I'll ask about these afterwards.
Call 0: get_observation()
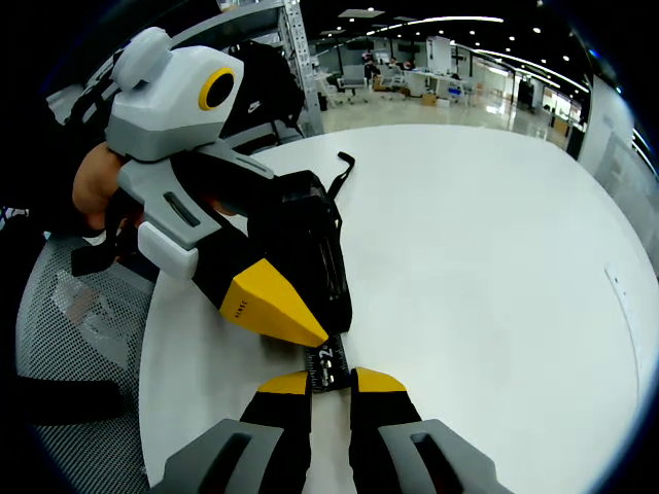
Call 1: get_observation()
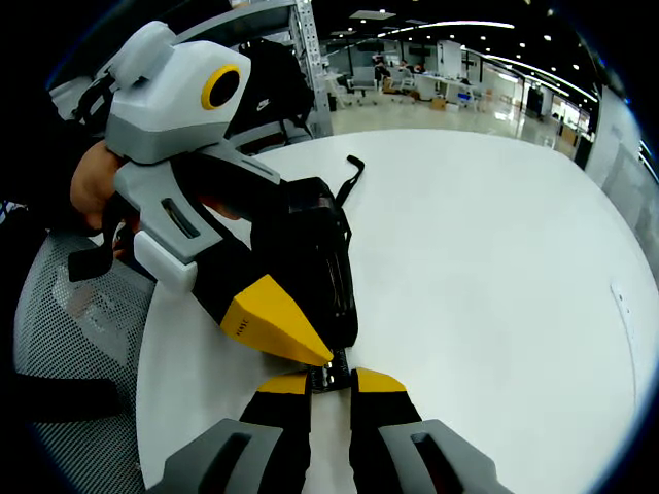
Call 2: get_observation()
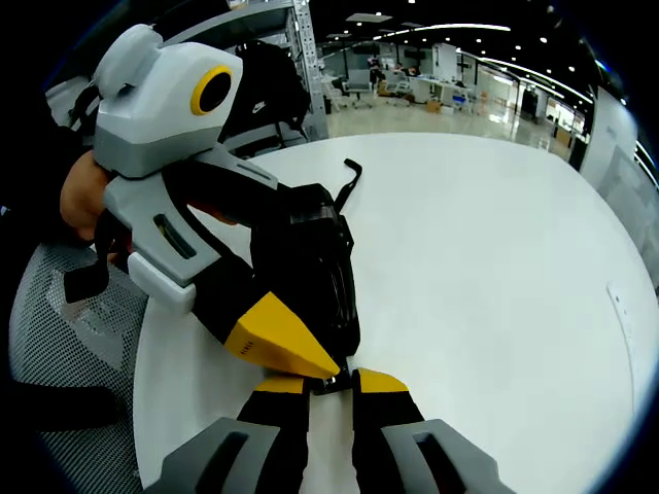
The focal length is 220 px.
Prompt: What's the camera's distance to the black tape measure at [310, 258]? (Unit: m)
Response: 0.099

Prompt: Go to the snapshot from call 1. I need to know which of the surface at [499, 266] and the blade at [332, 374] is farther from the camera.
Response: surface at [499, 266]

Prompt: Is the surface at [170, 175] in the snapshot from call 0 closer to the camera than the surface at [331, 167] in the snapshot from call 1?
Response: yes

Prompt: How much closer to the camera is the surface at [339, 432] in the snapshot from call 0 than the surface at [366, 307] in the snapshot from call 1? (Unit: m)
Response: 0.046

